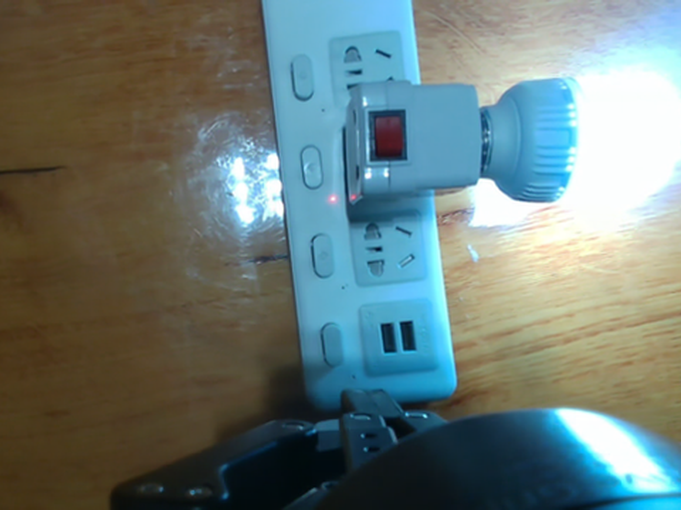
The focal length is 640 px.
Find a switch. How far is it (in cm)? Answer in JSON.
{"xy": [321, 247], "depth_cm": 30.0}
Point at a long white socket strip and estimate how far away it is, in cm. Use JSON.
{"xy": [371, 318], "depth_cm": 30.0}
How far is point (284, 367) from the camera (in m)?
0.331
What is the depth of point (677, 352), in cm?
32.5
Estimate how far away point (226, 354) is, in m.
0.332
